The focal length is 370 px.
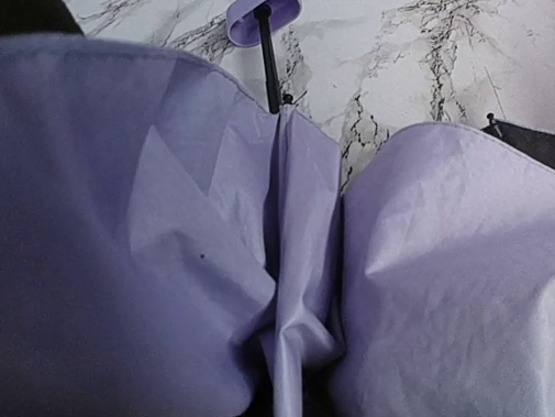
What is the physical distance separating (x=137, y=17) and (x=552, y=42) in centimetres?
35.0

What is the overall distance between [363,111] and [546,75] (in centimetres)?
15.6

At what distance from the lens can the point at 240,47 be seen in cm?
23.5

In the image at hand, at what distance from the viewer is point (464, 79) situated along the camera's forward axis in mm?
210

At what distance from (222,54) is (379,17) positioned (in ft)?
0.394

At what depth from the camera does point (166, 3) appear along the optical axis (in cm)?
27.4

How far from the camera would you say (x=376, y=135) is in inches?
7.62

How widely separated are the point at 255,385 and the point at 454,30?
0.271 meters

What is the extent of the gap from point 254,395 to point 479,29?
11.41 inches

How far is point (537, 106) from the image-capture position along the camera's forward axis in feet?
0.651

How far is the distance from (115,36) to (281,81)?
5.98 inches

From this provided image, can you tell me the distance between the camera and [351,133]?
19.6 cm

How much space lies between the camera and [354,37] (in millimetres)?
233

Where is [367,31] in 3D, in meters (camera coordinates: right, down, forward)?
(0.063, -0.124, 0.236)

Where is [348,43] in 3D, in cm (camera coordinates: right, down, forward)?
(4.8, -11.1, 23.1)

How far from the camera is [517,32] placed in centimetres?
23.4

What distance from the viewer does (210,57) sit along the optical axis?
0.233 metres

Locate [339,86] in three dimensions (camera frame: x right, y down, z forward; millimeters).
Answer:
(37, -73, 212)
